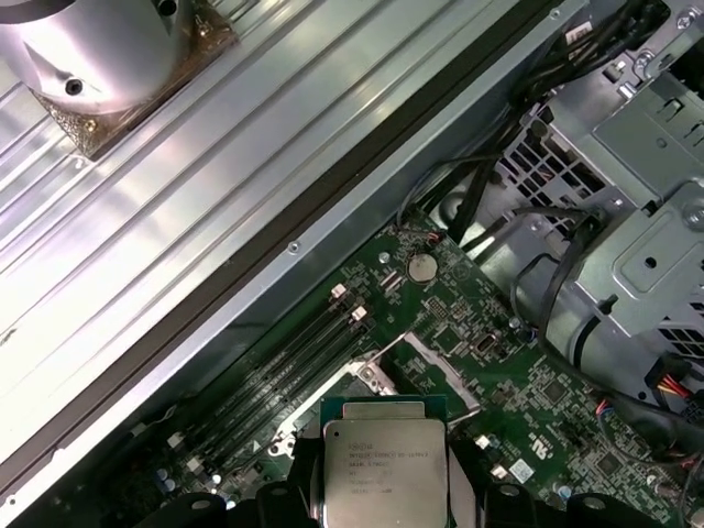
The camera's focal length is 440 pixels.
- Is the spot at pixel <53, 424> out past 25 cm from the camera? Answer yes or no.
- no
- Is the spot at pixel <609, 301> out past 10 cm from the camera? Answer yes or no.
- yes
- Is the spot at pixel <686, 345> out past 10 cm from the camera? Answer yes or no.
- yes
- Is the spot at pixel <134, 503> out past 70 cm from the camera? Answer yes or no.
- no
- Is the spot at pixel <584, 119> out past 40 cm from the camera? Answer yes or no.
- no
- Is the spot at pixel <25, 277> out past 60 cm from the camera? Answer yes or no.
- no
